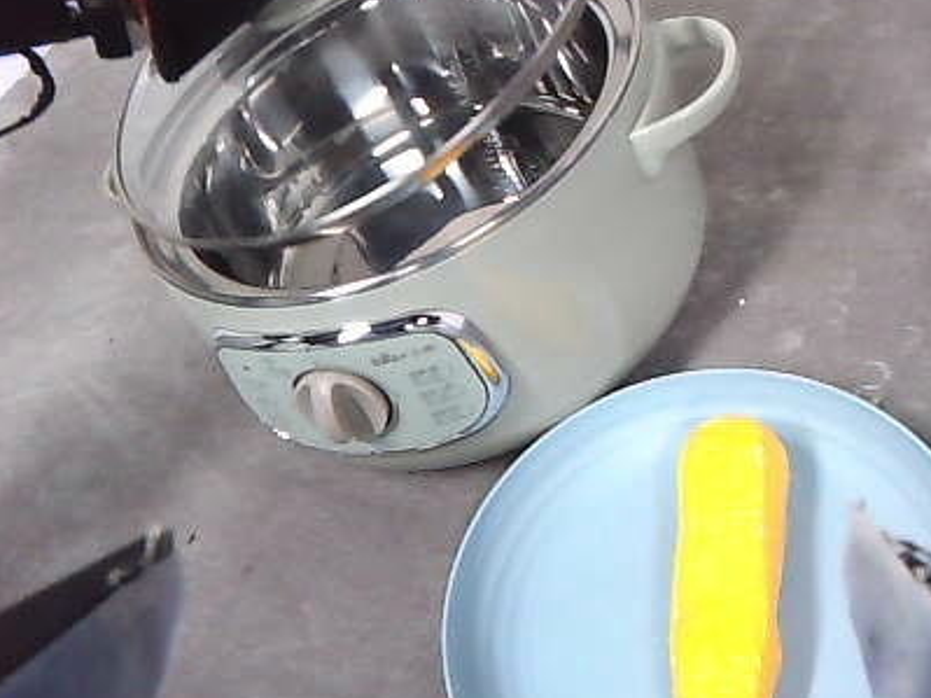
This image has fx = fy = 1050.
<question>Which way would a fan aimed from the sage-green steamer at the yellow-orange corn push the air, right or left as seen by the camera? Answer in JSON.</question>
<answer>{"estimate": "right"}</answer>
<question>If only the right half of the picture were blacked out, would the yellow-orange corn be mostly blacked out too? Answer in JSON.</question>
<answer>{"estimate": "yes"}</answer>
